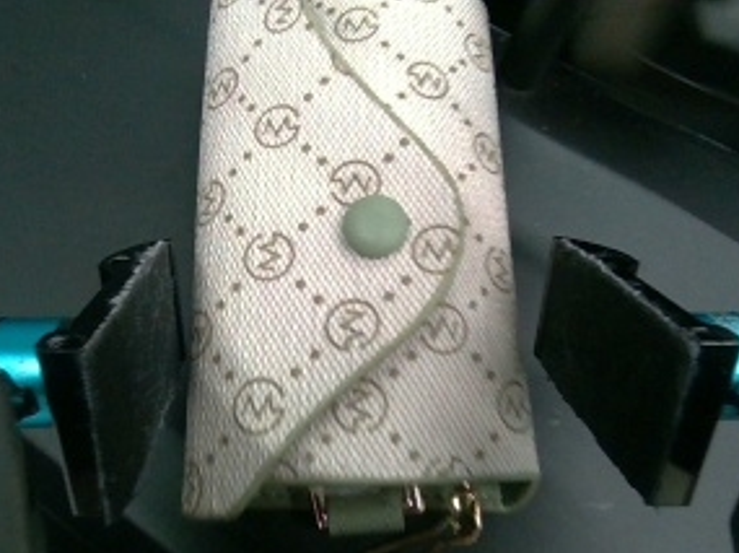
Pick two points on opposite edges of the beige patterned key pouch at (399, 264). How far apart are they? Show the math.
Actual size ≈ 5.2 cm
Edge pixels: (198, 264), (509, 264)
Apparent size = 509 - 198 = 311 px
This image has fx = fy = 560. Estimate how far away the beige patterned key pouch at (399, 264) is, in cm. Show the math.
Depth = focal length · actual size / apparent size = 560 · 5.2 / 311 = 9.4 cm
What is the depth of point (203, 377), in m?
0.085
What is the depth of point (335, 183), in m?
0.095
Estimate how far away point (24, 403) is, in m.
0.073
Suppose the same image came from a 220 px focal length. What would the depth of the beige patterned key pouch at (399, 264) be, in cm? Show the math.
Depth = focal length · actual size / apparent size = 220 · 5.2 / 311 = 3.7 cm
